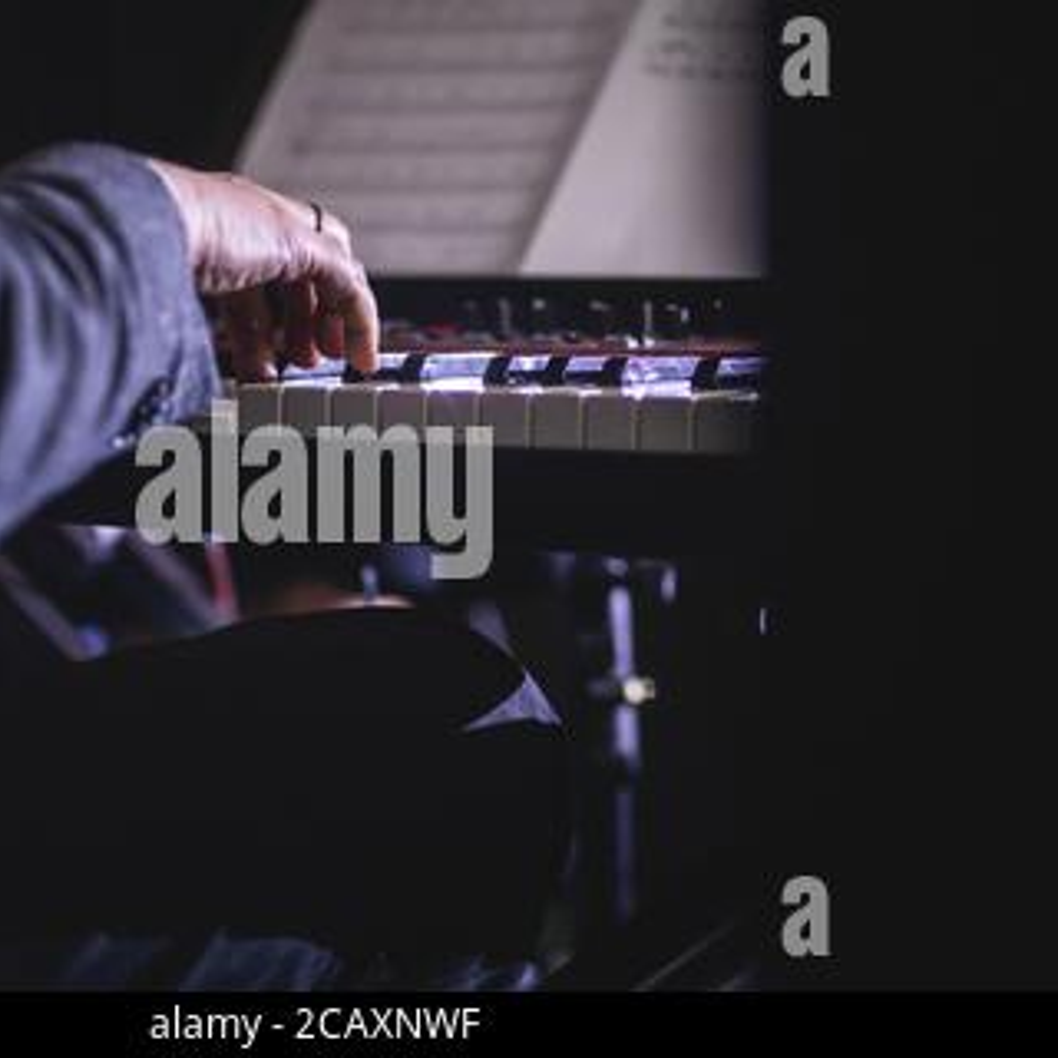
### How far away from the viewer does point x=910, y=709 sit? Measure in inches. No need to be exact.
51 inches

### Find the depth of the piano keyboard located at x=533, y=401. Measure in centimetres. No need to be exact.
145 centimetres

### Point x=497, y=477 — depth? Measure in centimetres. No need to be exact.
145 centimetres

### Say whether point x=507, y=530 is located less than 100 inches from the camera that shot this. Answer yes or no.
yes

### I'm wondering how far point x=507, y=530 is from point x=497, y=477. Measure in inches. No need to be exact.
1 inch

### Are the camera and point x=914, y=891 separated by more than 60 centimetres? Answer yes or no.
yes

